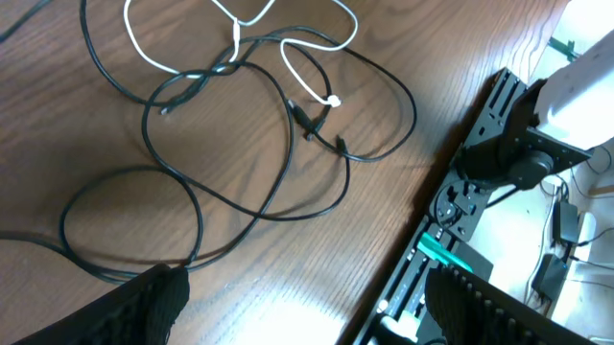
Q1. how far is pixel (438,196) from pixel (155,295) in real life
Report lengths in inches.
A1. ~14.5 inches

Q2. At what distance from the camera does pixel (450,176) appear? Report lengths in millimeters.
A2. ~406 millimeters

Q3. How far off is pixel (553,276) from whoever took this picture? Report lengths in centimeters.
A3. ~146.1 centimeters

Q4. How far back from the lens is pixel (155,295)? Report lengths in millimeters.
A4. ~86 millimeters

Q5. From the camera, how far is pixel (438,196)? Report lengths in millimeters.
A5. ~391 millimeters

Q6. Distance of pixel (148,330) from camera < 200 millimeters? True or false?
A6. true

